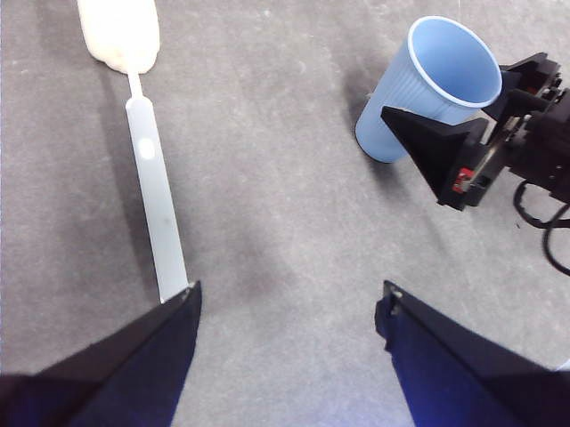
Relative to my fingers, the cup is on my right.
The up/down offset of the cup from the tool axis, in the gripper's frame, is 6.0 centimeters up.
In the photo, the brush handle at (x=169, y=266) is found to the left of the gripper.
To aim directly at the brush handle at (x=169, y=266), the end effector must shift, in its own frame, down.
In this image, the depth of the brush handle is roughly 26.7 centimeters.
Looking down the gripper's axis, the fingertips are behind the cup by 25.7 centimeters.
